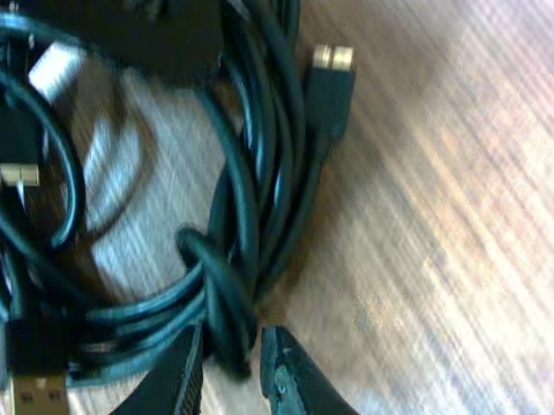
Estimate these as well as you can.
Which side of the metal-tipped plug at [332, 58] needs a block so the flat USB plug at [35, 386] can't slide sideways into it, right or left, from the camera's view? left
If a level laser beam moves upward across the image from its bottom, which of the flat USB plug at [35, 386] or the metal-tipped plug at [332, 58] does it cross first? the flat USB plug
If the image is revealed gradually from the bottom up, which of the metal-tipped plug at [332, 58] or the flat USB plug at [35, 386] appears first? the flat USB plug
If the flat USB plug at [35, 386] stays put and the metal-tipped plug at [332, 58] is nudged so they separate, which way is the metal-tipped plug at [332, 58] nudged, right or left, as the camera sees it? right
